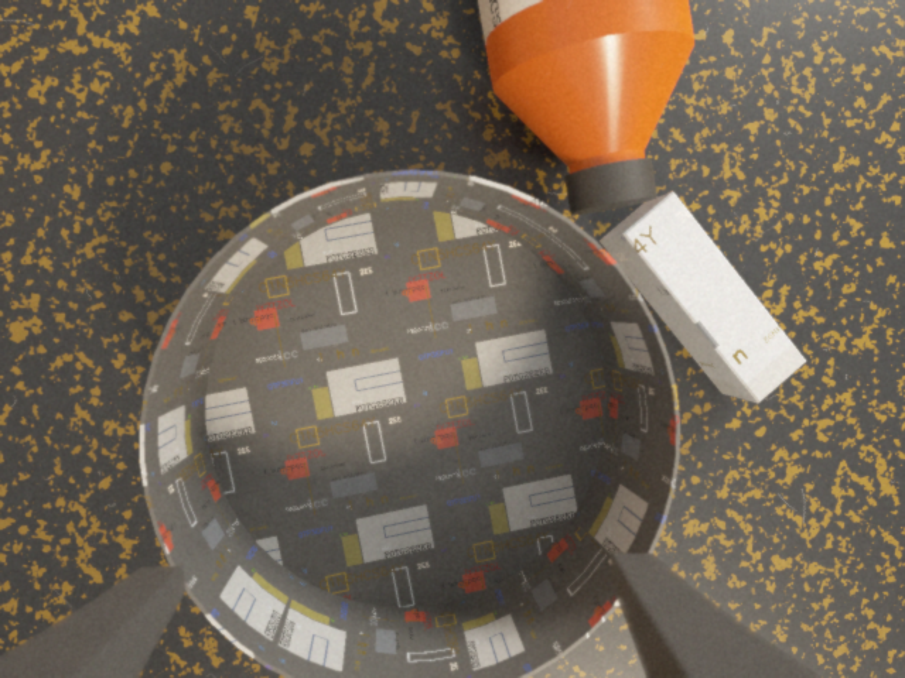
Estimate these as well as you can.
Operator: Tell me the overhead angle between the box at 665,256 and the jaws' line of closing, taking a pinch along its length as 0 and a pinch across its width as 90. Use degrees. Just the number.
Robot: 51
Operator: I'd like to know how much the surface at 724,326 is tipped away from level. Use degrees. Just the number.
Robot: 0
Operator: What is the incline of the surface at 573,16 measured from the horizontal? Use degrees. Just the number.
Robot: 23
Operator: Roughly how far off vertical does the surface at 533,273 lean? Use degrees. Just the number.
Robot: 90
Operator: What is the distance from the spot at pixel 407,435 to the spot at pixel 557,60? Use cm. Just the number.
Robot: 14.6
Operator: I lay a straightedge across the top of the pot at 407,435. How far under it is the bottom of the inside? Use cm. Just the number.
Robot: 6.7
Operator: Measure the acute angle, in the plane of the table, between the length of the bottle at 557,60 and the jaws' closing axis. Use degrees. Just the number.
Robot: 81
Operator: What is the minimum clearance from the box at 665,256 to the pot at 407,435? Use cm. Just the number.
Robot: 2.0
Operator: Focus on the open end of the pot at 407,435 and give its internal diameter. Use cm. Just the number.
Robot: 15.8
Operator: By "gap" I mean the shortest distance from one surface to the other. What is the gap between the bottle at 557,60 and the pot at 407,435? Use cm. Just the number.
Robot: 1.1
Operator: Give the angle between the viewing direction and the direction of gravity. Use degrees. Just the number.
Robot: 6
